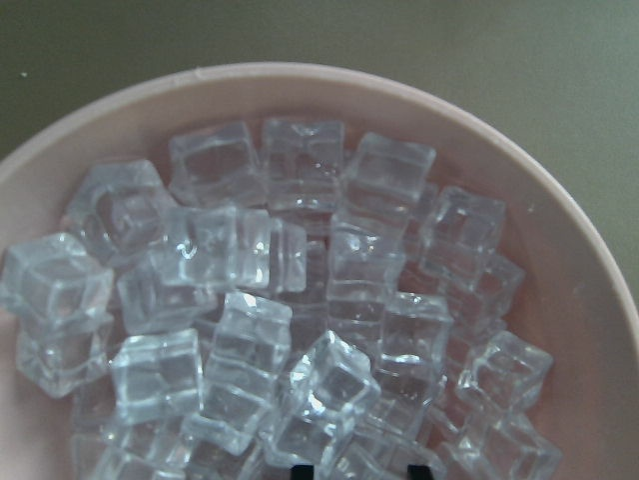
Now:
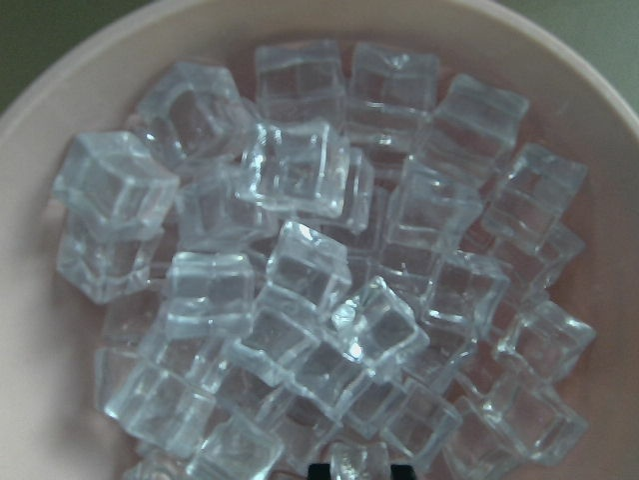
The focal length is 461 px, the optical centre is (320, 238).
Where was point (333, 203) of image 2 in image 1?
[259, 276]
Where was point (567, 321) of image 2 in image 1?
[522, 350]
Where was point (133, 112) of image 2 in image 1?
[64, 214]
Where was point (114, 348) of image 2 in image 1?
[83, 435]
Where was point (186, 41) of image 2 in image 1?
[95, 149]
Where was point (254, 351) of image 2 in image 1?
[215, 422]
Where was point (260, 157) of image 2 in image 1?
[186, 240]
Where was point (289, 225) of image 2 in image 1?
[230, 297]
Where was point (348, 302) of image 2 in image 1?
[304, 358]
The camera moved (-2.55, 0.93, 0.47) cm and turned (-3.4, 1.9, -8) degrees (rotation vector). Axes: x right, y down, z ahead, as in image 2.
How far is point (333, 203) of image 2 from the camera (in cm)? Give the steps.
In image 1: (259, 276)
Lens distortion: small
Corrected for the turn = (259, 276) rotated by (3.4, -1.9, 8) degrees = (241, 239)
Shift in x = 241 - 333 = -92 px
Pixels from centre = 241 - 320 = -79 px
Depth = (focal length × move right - pixels from centre × move ahead) / shift = (461 × (-2.55) - (-79) × 0.47) / (-92) = (-1175.55 - (-37.13)) / (-92) = -1138.42 / (-92) = 12.4 cm
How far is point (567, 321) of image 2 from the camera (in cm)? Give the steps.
In image 1: (522, 350)
Lens distortion: small
Corrected for the turn = (522, 350) rotated by (3.4, -1.9, 8) degrees = (486, 345)
Shift in x = 486 - 567 = -81 px
Pixels from centre = 486 - 320 = 166 px
Depth = (focal length × move right - pixels from centre × move ahead) / shift = (461 × (-2.55) - 166 × 0.47) / (-81) = (-1175.55 - 78.02) / (-81) = -1253.57 / (-81) = 15.5 cm
